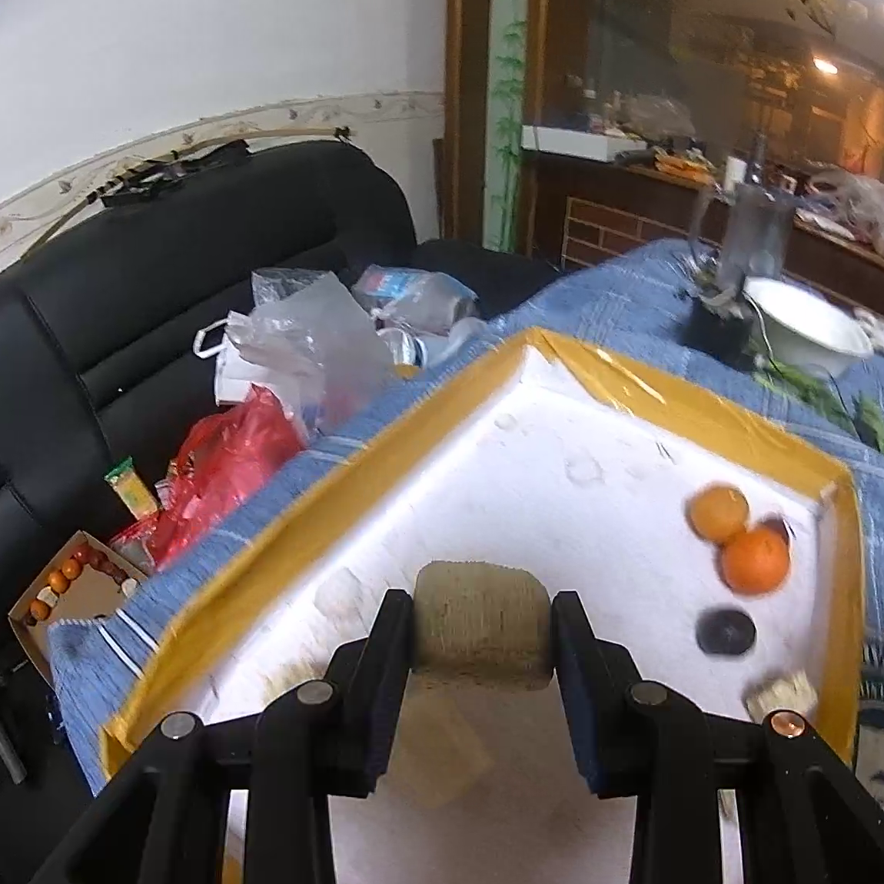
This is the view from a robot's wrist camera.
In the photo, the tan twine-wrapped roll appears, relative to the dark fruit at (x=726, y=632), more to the left.
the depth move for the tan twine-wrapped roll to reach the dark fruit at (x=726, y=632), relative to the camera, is farther
